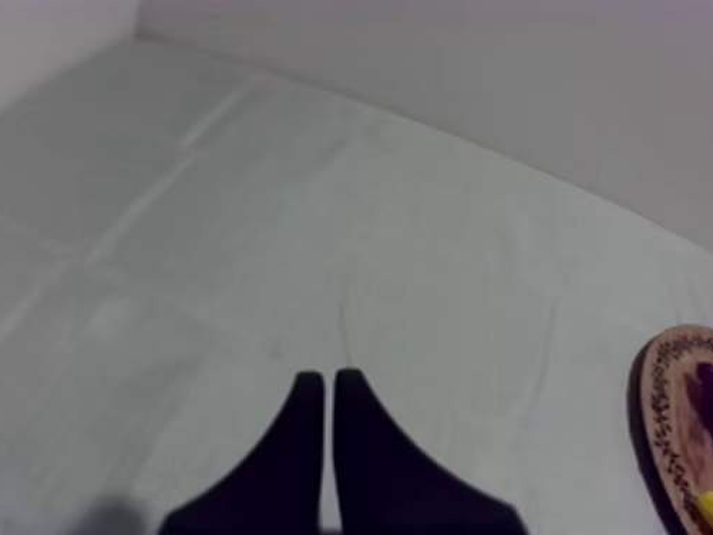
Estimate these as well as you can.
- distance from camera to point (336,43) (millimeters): 635
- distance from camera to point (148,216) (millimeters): 416
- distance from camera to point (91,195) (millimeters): 416
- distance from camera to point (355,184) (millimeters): 523
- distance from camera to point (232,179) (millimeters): 477
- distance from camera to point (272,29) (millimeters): 638
